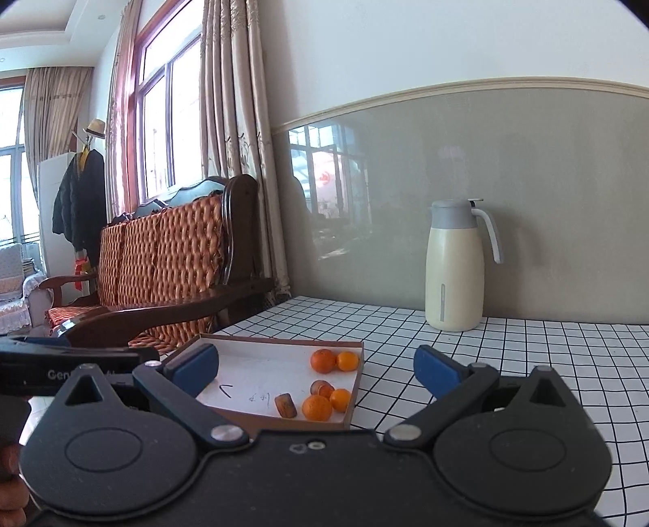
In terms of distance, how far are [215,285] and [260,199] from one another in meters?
0.308

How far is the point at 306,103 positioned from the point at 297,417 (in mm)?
878

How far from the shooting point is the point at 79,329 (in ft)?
1.518

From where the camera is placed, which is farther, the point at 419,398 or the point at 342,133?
the point at 342,133

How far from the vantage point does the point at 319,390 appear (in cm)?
40.4

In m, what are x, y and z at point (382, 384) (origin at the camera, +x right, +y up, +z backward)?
(0.099, -0.168, -0.450)

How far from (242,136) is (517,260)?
0.899 metres

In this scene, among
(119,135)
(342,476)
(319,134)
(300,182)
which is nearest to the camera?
(342,476)

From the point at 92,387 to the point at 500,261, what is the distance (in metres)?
0.623

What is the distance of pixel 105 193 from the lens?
1.795m

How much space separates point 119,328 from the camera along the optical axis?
53.9cm

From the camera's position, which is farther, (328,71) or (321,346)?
(328,71)

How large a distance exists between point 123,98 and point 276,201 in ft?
5.960

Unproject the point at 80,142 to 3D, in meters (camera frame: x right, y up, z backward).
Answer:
(-2.805, 1.580, -2.456)

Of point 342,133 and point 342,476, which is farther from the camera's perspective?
point 342,133

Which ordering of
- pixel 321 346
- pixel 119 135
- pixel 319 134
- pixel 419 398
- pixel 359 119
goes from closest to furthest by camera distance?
pixel 419 398 < pixel 321 346 < pixel 359 119 < pixel 319 134 < pixel 119 135

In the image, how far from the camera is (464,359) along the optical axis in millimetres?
478

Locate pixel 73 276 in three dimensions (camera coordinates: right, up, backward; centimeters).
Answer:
(-175.3, 0.3, -163.5)

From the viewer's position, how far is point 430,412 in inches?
2.51

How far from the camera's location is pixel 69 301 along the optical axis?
1869 mm

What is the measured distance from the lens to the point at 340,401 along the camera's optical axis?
0.377 m

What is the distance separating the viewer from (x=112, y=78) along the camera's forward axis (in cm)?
155.7

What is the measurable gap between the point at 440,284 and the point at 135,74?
100.18 inches
